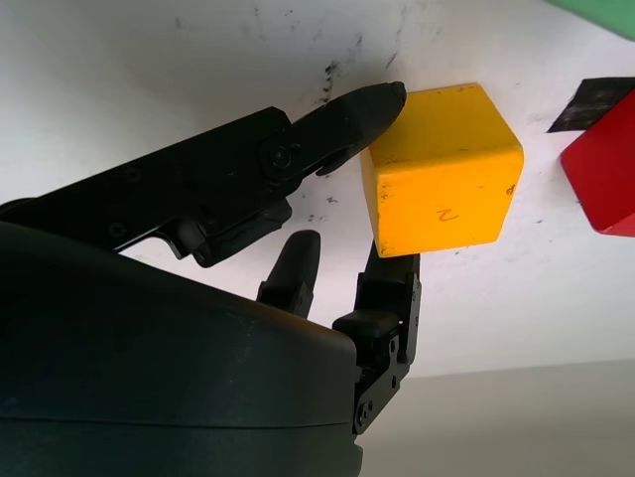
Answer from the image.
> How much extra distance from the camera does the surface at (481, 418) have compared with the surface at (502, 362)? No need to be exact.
9 centimeters
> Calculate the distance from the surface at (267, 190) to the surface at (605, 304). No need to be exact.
45 centimeters
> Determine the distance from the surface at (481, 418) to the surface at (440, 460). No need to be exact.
10 centimeters
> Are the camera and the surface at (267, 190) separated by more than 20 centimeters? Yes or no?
no
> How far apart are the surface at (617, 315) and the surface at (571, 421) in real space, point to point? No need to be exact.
36 centimeters
